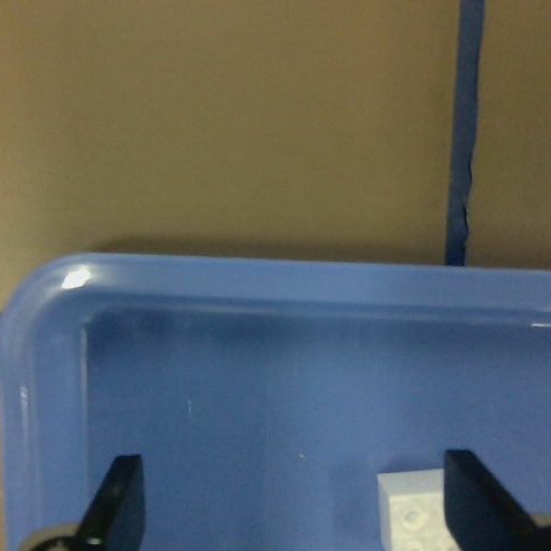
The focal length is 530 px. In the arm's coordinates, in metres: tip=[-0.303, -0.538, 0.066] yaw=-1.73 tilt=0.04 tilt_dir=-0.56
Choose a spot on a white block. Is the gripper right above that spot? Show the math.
White block: pixel (410, 496)
Spot straight below the gripper: (276, 402)
Gap right in the picture ≈ 0.051 m
Gap up in the picture ≈ -0.033 m
Picture right, in the arm's axes = (cos(yaw), sin(yaw)) = (cos(-1.73), sin(-1.73)) = (-0.159, -0.987)
Picture up, in the arm's axes = (-sin(yaw), cos(yaw)) = (0.987, -0.159)
Move = gap right × picture right + gap up × picture up = 0.051 × (-0.159, -0.987) + (-0.033) × (0.987, -0.159) = (-0.041, -0.045) m
Goal = tip + move = (-0.303, -0.538) + (-0.041, -0.045) = (-0.344, -0.583) m
Distance to move = √((-0.041)² + (-0.045)²) = 0.061 m
Lined up (within 0.02 m)? 0.061 ≥ 0.02, so no
